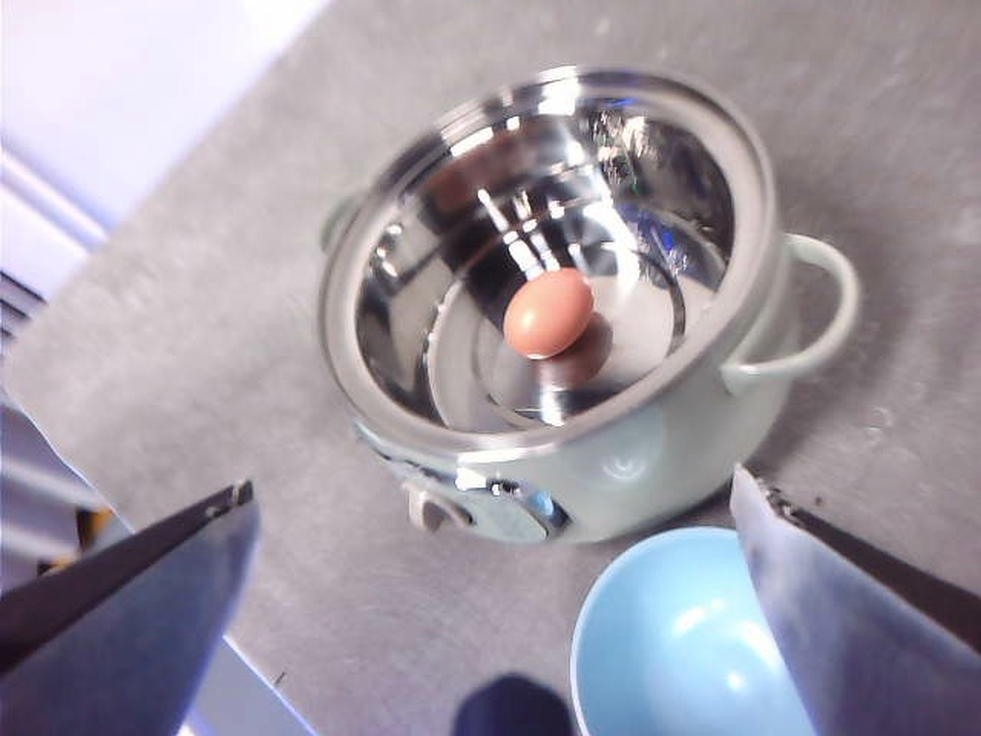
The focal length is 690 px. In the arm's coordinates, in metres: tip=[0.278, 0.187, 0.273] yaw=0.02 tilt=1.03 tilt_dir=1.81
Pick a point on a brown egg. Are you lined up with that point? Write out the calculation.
Brown egg: at (547, 312)
Where the gripper would land if lowered straight down: (678, 716)
Gap right in the picture ≈ -0.031 m
Gap up in the picture ≈ 0.187 m
Picture right, in the arm's axes = (cos(yaw), sin(yaw)) = (cos(0.02), sin(0.02)) = (1.000, 0.020)
Picture up, in the arm's axes = (-sin(yaw), cos(yaw)) = (-0.020, 1.000)
Move = gap right × picture right + gap up × picture up = -0.031 × (1.000, 0.020) + 0.187 × (-0.020, 1.000) = (-0.035, 0.186) m
Goal = tip + move = (0.278, 0.187) + (-0.035, 0.186) = (0.243, 0.373) m
Distance to move = √((-0.035)² + 0.186²) = 0.189 m
Lined up (within 0.02 m)? 0.189 ≥ 0.02, so no
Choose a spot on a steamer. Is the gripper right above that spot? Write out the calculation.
Steamer: at (613, 460)
Where the gripper would land if lowered straight down: (678, 716)
Gap right in the picture ≈ 0.000 m
Gap up in the picture ≈ 0.080 m
Picture right, in the arm's axes = (cos(yaw), sin(yaw)) = (cos(0.02), sin(0.02)) = (1.000, 0.020)
Picture up, in the arm's axes = (-sin(yaw), cos(yaw)) = (-0.020, 1.000)
Move = gap right × picture right + gap up × picture up = 0.000 × (1.000, 0.020) + 0.080 × (-0.020, 1.000) = (-0.002, 0.080) m
Goal = tip + move = (0.278, 0.187) + (-0.002, 0.080) = (0.276, 0.267) m
Distance to move = √((-0.002)² + 0.080²) = 0.080 m
Lined up (within 0.02 m)? 0.080 ≥ 0.02, so no
